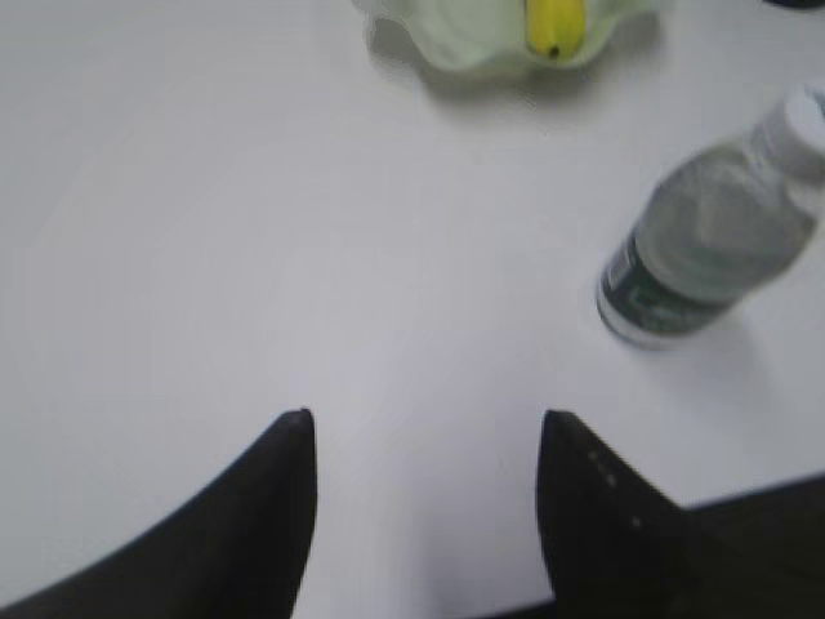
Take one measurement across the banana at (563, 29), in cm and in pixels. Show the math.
Physical size ~ 3.4 cm
Edge pixels: (526, 29), (585, 29)
Apparent size = 585 - 526 = 59 px
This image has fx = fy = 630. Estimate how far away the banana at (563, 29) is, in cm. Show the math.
Depth = focal length * physical size / apparent size = 630 * 3.4 / 59 = 36.3 cm
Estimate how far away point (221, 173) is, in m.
0.39
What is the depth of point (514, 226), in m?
0.36
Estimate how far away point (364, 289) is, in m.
0.35
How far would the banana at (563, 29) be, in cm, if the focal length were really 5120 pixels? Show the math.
Depth = focal length * physical size / apparent size = 5120 * 3.4 / 59 = 295.1 cm
